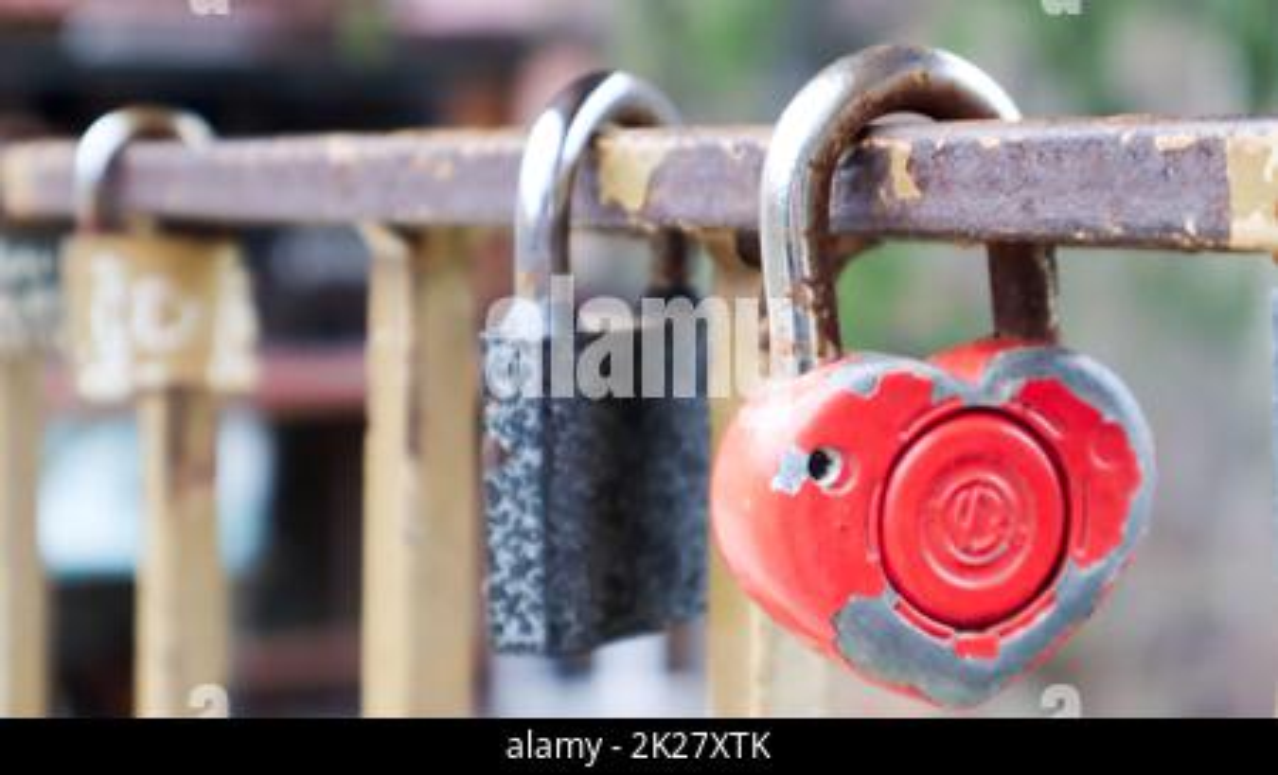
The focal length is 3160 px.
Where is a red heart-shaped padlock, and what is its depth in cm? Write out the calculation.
Location: (915, 444)
Opposite edges: (842, 63), (978, 699)
Size in the image = √((978 - 842)² + (699 - 63)²) = 650 px
True size ≈ 8.2 cm
Distance = focal length · true size / size in the image = 3160 · 8.2 / 650 = 39.9 cm
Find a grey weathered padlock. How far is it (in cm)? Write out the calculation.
Location: (583, 444)
Opposite edges: (577, 80), (594, 642)
Size in the image = √((594 - 577)² + (642 - 80)²) = 562 px
True size ≈ 8.1 cm
Distance = focal length · true size / size in the image = 3160 · 8.1 / 562 = 45.5 cm
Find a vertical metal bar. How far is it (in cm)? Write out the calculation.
Location: (418, 478)
Opposite edges: (418, 711), (430, 234)
Size in the image = √((430 - 418)² + (711 - 234)²) = 477 px
True size ≈ 8.9 cm
Distance = focal length · true size / size in the image = 3160 · 8.9 / 477 = 59.0 cm
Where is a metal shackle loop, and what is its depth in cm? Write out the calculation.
Location: (816, 171)
Opposite edges: (830, 359), (907, 46)
Size in the image = √((907 - 830)² + (359 - 46)²) = 322 px
True size ≈ 4.2 cm
Distance = focal length · true size / size in the image = 3160 · 4.2 / 322 = 41.2 cm
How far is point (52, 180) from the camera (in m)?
0.723
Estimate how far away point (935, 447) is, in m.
0.393
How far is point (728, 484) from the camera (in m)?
0.394
